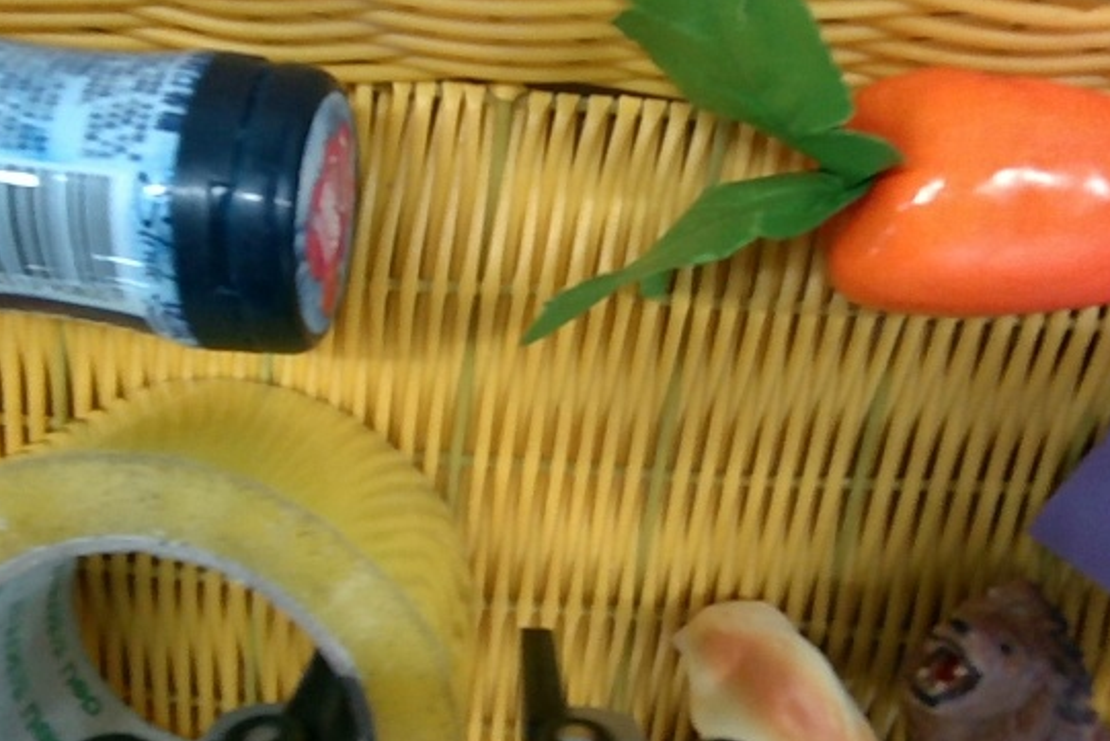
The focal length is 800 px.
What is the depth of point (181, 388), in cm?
16.9
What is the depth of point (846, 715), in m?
0.16
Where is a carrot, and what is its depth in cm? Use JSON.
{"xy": [1006, 191], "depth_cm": 12.4}
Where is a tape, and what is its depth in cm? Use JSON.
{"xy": [226, 489], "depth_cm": 12.7}
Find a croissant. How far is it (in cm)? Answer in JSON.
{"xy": [782, 705], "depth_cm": 16.0}
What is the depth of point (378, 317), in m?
0.17
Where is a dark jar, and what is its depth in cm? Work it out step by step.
Location: (83, 200)
Edge pixels: (72, 315), (104, 52)
Apparent size = sqrt((104 - 72)^2 + (315 - 52)^2) = 265 px
Actual size ≈ 4.1 cm
Depth = focal length * actual size / apparent size = 800 * 4.1 / 265 = 12.4 cm
